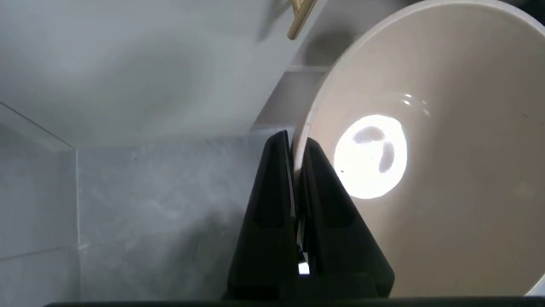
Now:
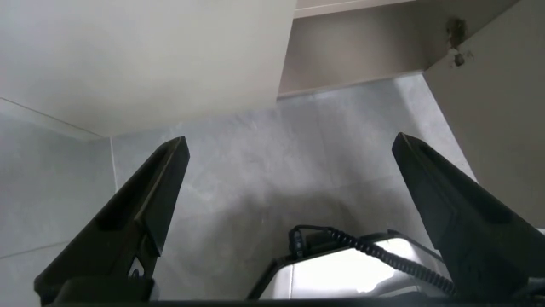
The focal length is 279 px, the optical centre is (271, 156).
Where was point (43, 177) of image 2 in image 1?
[17, 186]
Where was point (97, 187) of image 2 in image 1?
[61, 199]
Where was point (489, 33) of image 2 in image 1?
hidden
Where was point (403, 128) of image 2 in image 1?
hidden
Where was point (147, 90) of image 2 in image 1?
[144, 112]
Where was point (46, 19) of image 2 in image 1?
[95, 50]
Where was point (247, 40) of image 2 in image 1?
[244, 83]
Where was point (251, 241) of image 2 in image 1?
[213, 260]
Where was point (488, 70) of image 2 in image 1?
hidden
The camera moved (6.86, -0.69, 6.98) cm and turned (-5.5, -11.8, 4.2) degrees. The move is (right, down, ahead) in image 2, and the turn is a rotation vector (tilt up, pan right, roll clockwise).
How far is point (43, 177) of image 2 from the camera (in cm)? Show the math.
In image 1: (17, 186)
Lens distortion: small
Without the rotation = (17, 186) rotated by (5.5, 11.8, -4.2) degrees = (109, 171)
Parallax in x = 109 - 43 = 66 px
Pixels from centre = 109 - 271 = -162 px
Depth = (focal length × move right - pixels from centre × move ahead) / parallax = (279 × 6.86 - (-162) × 6.98) / 66 = (1913.94 - (-1130.76)) / 66 = 3044.7 / 66 = 46.1 cm
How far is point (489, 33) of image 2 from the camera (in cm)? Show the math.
In image 1: hidden, so can't triangulate
Estimated depth ≈ 47.2 cm
